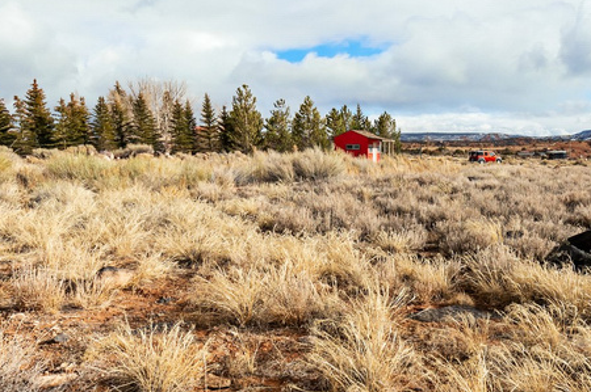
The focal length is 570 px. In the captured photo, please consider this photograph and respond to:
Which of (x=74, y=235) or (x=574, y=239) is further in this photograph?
(x=74, y=235)

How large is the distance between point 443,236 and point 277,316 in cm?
395

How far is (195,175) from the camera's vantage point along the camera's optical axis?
15.6 m

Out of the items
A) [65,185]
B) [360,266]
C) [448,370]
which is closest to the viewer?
[448,370]

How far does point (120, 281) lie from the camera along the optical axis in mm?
6772

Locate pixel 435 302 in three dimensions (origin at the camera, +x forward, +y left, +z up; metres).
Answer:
(5.86, -1.51, -1.14)

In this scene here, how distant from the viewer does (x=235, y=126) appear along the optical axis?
54366mm

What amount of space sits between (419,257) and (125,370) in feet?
13.9

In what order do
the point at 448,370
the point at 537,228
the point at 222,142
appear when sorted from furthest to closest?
the point at 222,142 > the point at 537,228 > the point at 448,370

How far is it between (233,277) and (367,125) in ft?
214

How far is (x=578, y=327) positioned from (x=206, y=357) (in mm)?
3051

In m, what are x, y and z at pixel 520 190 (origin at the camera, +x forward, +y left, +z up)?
(12.39, -5.26, 0.11)

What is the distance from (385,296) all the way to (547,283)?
1692mm

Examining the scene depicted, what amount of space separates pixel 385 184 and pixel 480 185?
240cm

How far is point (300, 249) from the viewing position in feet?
22.8

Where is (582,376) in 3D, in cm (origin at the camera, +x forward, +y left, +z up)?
(345, -189, -120)

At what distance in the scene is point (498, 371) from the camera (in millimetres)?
3800

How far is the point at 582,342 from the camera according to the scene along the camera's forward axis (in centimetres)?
411

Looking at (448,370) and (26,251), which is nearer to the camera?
(448,370)

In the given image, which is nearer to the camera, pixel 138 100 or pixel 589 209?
pixel 589 209

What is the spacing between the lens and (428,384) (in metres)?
3.98

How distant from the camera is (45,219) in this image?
910cm

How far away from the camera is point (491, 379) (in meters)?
3.76
